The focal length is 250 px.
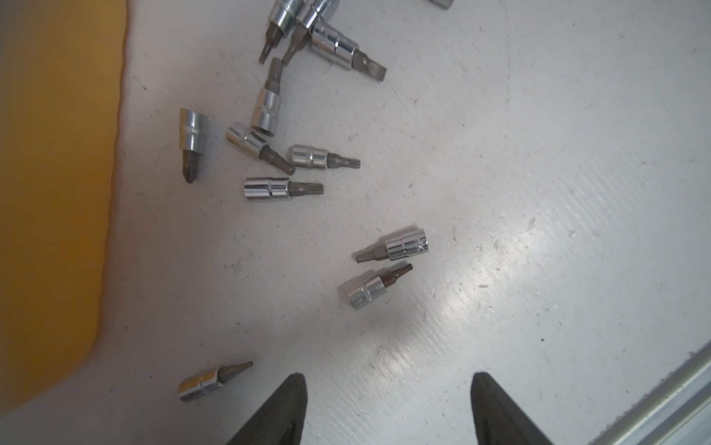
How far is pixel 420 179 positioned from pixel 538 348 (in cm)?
10.8

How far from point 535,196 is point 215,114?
17.4 cm

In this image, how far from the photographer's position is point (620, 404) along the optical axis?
13.8 centimetres

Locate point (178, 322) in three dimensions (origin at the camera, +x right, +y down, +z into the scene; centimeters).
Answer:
(-10.4, 4.8, 13.8)

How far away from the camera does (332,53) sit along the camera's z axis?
12.6cm

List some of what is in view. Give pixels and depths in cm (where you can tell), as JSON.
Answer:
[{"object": "box", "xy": [50, 192]}, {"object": "desktop", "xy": [539, 154], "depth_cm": 13.1}]

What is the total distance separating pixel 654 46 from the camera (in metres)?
0.13

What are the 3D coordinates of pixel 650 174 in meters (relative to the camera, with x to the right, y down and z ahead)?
(0.150, -0.028, 0.131)

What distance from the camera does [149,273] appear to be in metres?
0.14

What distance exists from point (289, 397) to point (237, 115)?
0.13 m

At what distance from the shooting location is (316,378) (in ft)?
0.45

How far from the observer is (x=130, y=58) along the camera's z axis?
13.0 cm

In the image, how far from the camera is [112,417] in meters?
0.14

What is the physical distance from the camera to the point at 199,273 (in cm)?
13.6

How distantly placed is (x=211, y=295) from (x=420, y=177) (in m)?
0.13
